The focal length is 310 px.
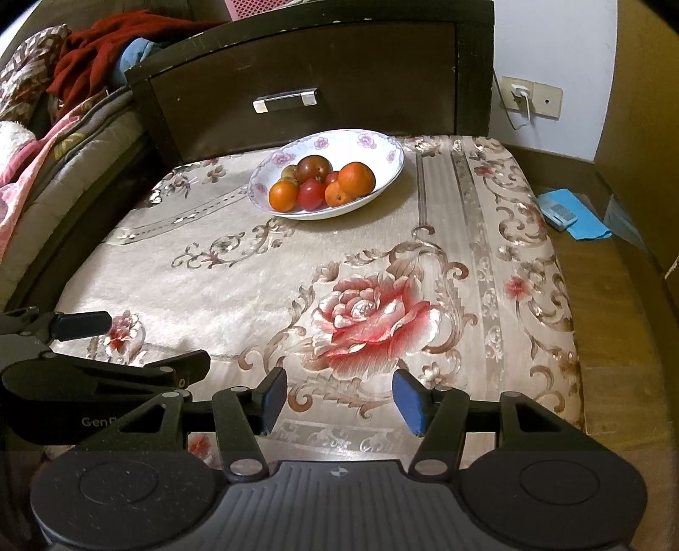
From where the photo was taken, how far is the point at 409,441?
0.601 ft

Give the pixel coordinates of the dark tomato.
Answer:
(314,168)

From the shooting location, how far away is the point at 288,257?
11.94 inches

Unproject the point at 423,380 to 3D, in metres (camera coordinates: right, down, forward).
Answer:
(0.056, 0.055, 0.205)

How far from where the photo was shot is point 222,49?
0.998 feet

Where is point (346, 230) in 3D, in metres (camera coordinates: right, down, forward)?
(0.004, -0.069, 0.310)

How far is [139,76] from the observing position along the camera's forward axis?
1.075ft

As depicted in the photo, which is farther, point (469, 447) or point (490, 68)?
point (490, 68)

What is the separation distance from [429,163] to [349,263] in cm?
18.5

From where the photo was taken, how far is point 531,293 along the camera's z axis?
0.733 feet

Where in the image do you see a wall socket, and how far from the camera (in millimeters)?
(520, 96), 547 millimeters

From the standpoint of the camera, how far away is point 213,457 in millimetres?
199

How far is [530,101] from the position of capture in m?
0.57

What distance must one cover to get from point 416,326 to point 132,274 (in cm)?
33.9

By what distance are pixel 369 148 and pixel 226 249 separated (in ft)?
0.70

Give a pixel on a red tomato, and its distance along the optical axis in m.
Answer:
(311,194), 0.308 m

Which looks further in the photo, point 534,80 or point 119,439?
point 534,80

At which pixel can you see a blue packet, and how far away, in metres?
[569, 214], 0.645 metres

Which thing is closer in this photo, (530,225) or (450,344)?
(450,344)

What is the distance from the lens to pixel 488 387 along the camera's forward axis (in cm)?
19.0
